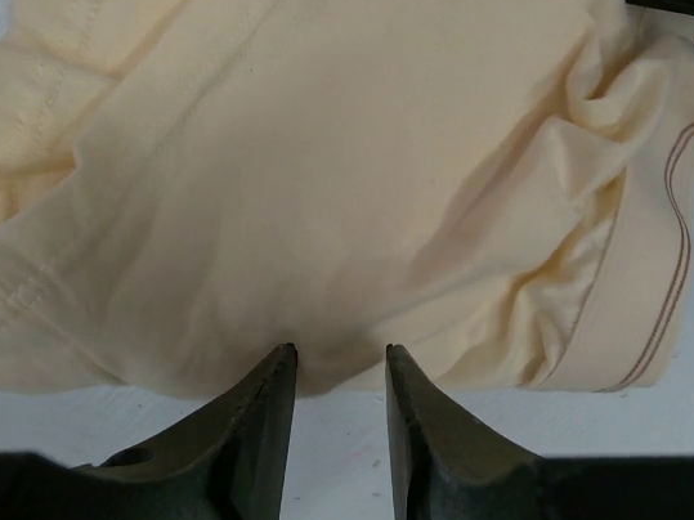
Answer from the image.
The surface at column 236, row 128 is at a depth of 136mm.
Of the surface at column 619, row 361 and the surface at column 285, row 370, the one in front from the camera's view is the surface at column 285, row 370.
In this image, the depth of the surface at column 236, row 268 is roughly 143mm.
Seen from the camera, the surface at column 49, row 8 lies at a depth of 122mm.
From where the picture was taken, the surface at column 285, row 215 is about 145mm away.
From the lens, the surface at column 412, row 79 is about 146mm away.
